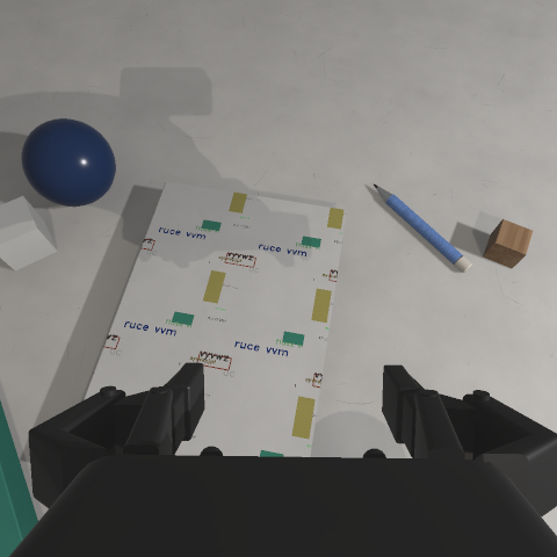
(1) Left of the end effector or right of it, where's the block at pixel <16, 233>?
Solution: Left, that's it.
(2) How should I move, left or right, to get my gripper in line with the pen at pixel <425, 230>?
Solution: That's right.
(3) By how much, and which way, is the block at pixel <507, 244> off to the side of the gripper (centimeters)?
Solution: Roughly 16.0 cm right for the block at pixel <507, 244>.
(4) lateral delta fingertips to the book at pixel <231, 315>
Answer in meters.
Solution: 0.043 m left to line up with the book at pixel <231, 315>.
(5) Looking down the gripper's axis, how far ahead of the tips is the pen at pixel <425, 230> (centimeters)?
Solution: 20.8 cm or so.
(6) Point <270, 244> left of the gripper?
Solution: yep
